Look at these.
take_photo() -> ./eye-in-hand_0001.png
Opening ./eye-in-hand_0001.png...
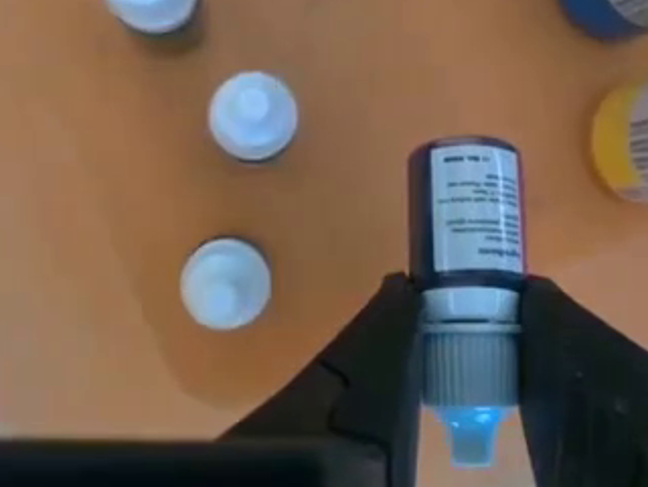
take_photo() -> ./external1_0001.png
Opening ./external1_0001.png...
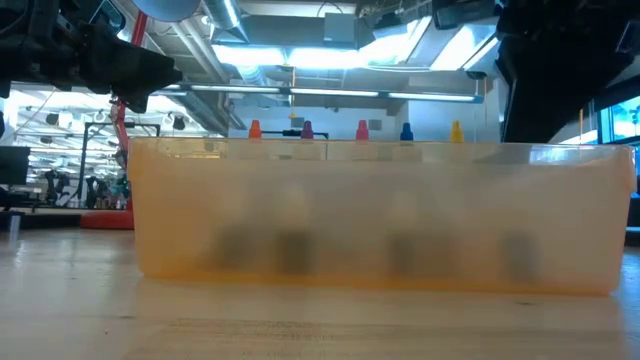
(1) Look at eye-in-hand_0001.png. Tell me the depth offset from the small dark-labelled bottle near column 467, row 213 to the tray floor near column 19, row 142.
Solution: 6.7 cm.
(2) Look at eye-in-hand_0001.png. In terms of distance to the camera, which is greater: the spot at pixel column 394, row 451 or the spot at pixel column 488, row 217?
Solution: The spot at pixel column 488, row 217.
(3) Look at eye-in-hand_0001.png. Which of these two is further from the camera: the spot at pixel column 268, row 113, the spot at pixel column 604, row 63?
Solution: The spot at pixel column 604, row 63.
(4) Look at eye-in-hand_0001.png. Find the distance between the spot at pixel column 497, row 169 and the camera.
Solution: 10.0 cm.
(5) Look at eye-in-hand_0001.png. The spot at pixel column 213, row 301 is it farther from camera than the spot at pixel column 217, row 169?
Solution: No.
